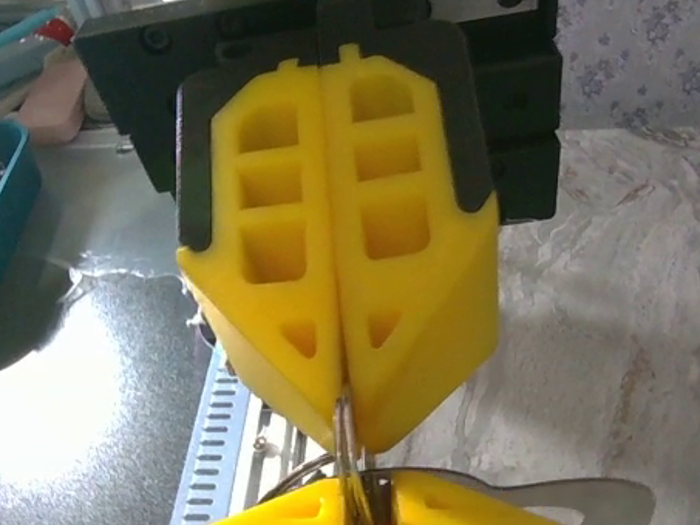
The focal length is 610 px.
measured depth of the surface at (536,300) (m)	0.512
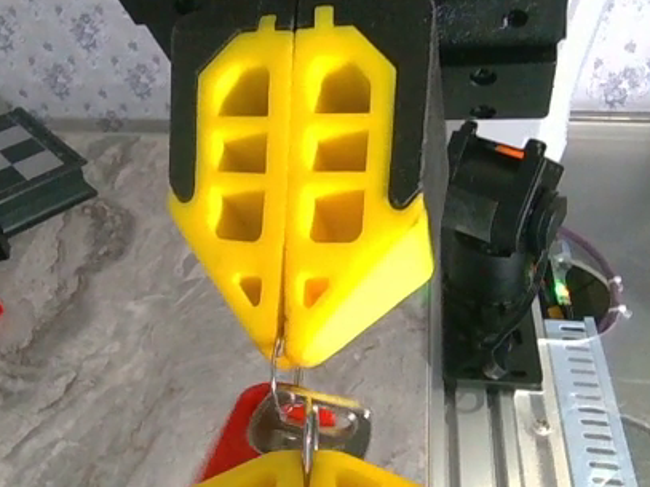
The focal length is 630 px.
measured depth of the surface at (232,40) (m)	0.121
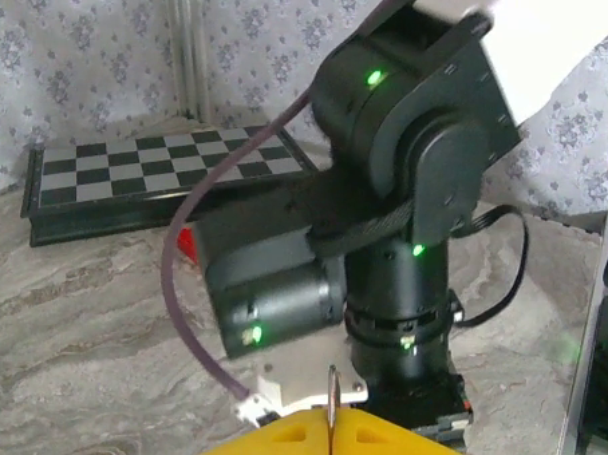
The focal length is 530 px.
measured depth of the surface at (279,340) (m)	0.243
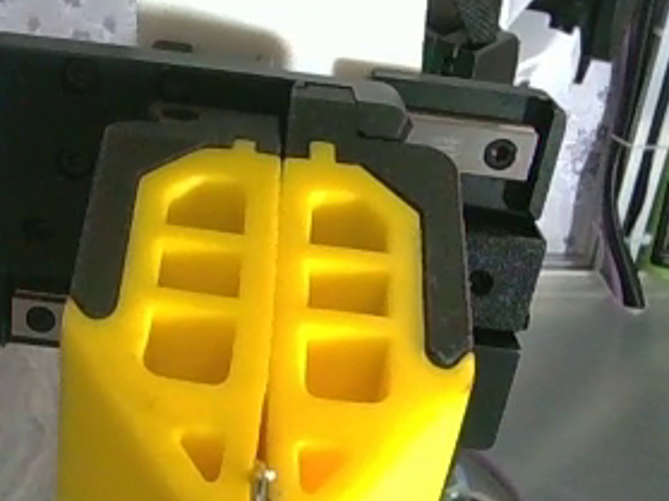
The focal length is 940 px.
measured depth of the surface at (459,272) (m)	0.126
